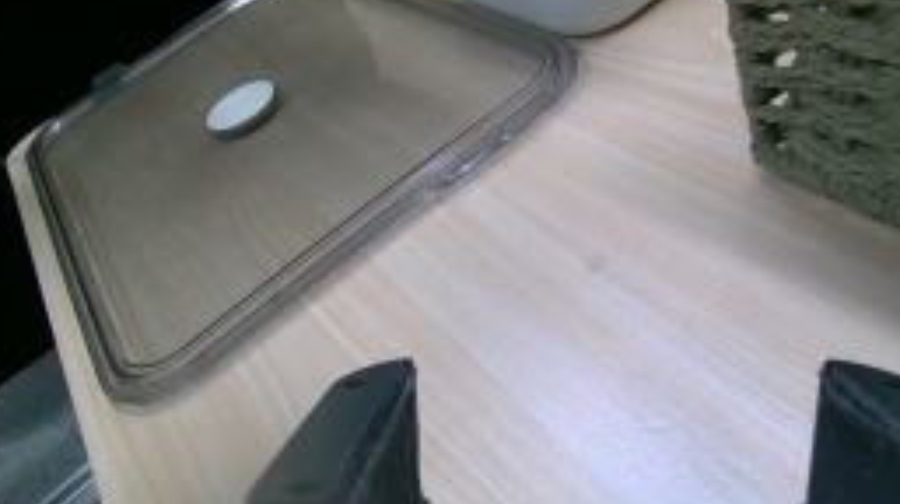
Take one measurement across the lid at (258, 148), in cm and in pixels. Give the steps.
Real span ≈ 20.4 cm
Endpoints: (71, 292), (449, 2)
Span in the image = √((449 − 71)² + (292 − 2)²) = 476 px
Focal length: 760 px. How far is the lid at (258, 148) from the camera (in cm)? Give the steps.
Depth = focal length × real span ÷ span in the image = 760 × 20.4 ÷ 476 = 32.6 cm
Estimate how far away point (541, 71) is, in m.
0.280
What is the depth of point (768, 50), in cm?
17.8
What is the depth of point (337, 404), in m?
0.091
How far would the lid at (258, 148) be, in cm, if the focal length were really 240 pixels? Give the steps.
Depth = focal length × real span ÷ span in the image = 240 × 20.4 ÷ 476 = 10.3 cm
